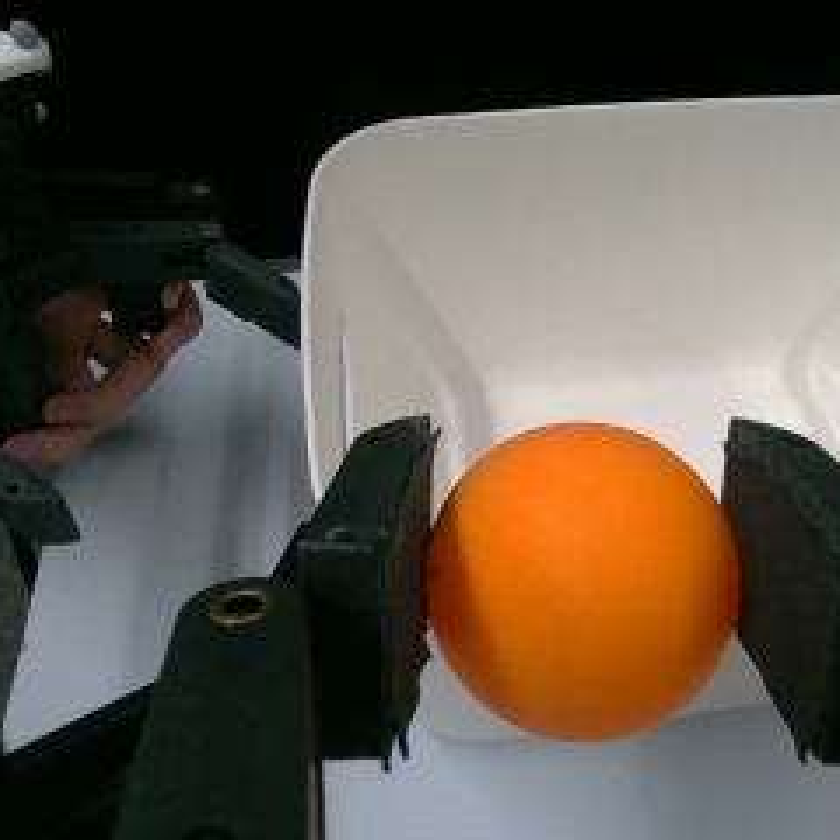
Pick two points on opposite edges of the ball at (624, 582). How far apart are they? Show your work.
Actual span ≈ 3.7 cm
Opposite edges: (432, 582), (740, 582)
Span in pixels = 740 - 432 = 308 px
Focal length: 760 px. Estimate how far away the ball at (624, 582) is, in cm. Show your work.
Depth = focal length × actual span / span in pixels = 760 × 3.7 / 308 = 9.1 cm
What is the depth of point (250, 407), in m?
0.37
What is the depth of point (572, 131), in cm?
27.9
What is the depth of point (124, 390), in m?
0.30
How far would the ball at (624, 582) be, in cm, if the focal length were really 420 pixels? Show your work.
Depth = focal length × actual span / span in pixels = 420 × 3.7 / 308 = 5.0 cm
